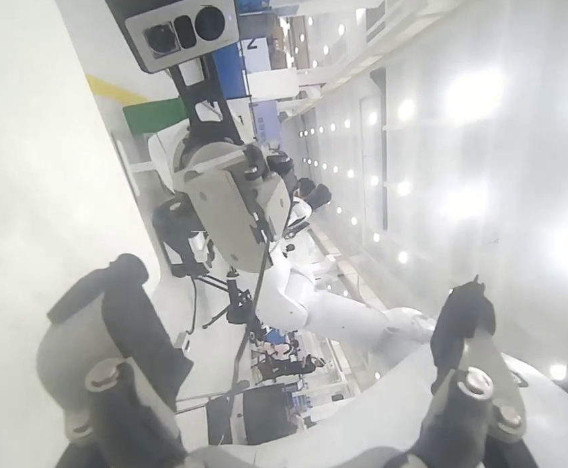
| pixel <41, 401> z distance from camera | 0.35 m |
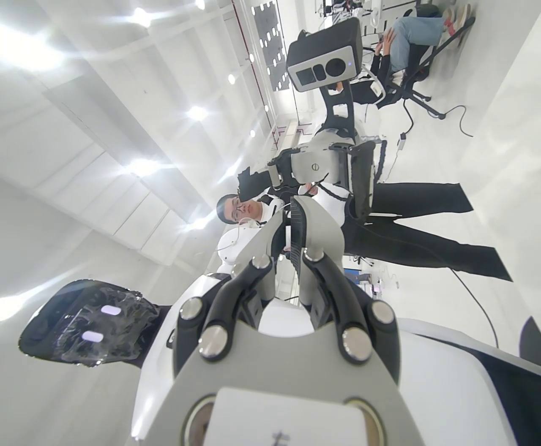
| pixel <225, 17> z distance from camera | 4.79 m |
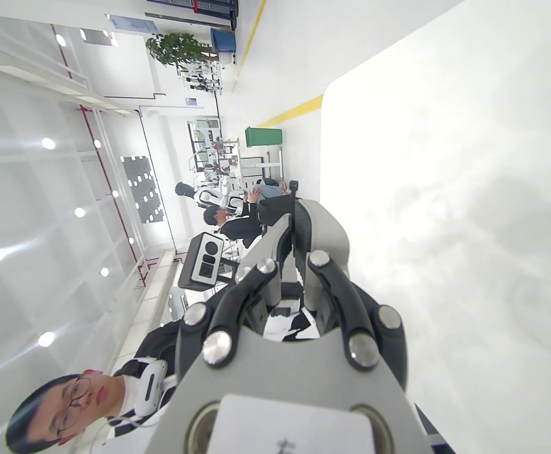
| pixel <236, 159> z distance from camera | 2.67 m |
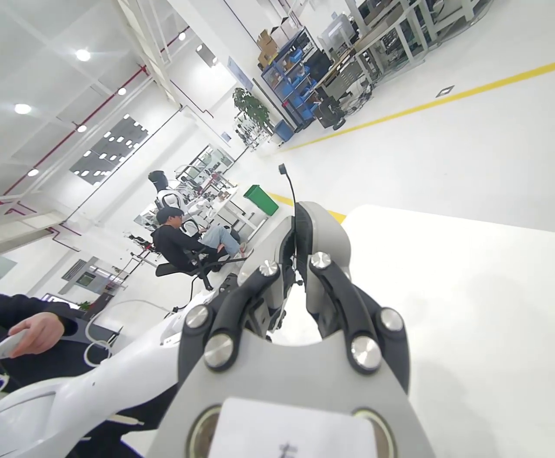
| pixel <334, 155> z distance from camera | 2.77 m |
